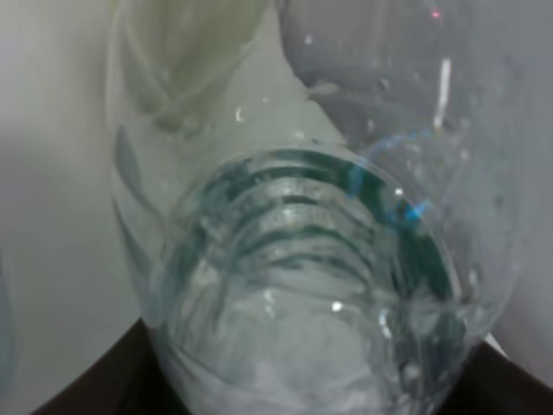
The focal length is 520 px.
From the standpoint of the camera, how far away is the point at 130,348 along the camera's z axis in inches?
4.25

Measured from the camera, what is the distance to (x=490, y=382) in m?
0.098

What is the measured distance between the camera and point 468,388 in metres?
0.107

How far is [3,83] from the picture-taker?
25.0cm

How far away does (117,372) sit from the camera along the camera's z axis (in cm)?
10.0

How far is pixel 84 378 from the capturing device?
0.092m

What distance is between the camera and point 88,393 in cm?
9.1

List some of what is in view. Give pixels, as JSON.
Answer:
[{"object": "bottle", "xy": [302, 285]}]

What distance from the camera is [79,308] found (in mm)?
221
